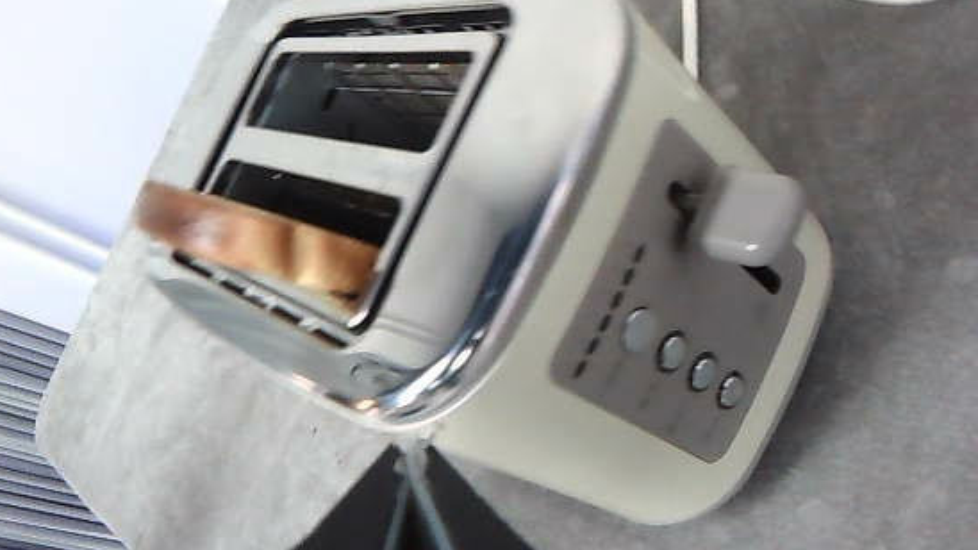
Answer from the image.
sideways move to the toaster located at x=582, y=304: Right: 2 inches.
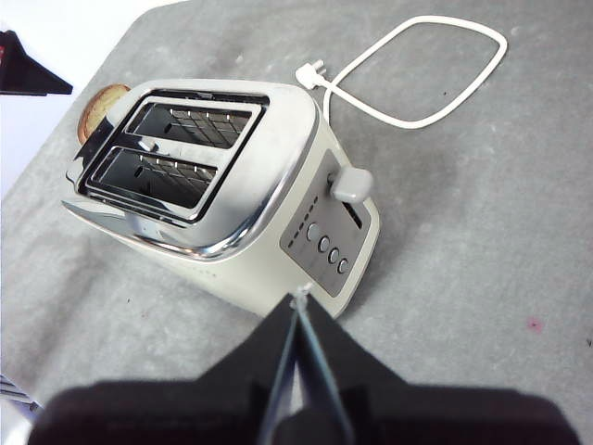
sideways move to the toaster located at x=227, y=180: Left: 2 inches.
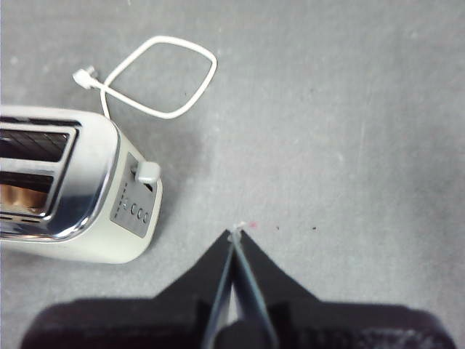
sideways move to the toaster located at x=81, y=194: Left: 6 inches.
